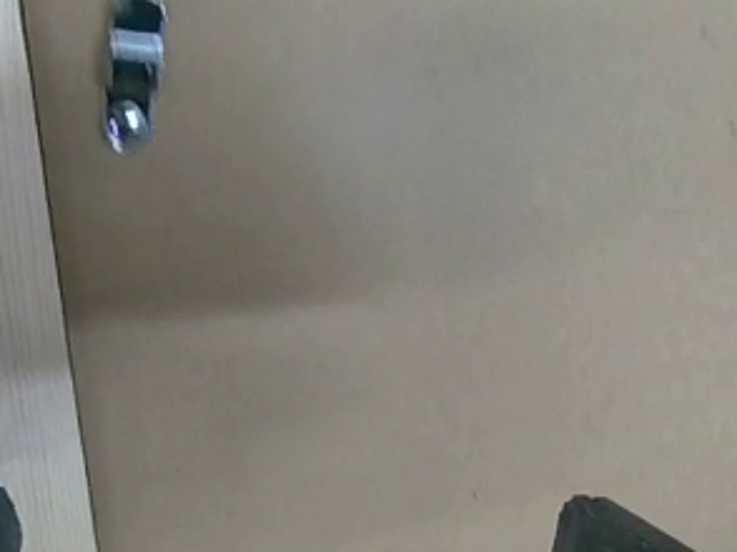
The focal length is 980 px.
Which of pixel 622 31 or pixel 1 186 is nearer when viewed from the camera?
pixel 1 186

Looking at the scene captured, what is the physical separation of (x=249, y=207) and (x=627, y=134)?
0.255ft

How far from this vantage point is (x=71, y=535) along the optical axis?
0.567 feet

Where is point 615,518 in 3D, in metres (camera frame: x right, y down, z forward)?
(0.032, 0.032, 0.127)

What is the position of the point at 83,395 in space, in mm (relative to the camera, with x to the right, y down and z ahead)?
(-51, 21, 172)

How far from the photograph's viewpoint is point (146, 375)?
0.585ft

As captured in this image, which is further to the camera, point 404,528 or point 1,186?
point 404,528

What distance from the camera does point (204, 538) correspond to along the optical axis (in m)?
0.20

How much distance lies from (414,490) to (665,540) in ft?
0.34

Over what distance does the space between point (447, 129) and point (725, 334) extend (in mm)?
92

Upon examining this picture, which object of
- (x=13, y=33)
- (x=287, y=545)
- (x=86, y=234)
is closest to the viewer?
(x=13, y=33)

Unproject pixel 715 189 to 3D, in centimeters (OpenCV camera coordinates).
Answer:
(7.3, -1.8, 21.4)

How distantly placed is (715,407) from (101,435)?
145 mm

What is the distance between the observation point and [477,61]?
0.594 ft

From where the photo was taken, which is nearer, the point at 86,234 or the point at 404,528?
the point at 86,234

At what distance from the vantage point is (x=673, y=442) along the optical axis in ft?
0.77

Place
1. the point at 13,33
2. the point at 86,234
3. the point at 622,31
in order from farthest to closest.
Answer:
the point at 622,31 > the point at 86,234 > the point at 13,33

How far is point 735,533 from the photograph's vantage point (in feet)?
0.85

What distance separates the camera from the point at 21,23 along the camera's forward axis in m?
0.14

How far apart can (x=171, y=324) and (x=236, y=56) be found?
48 mm

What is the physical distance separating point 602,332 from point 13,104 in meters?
0.13

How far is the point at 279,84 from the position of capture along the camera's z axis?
0.554ft

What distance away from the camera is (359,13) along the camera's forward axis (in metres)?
0.17
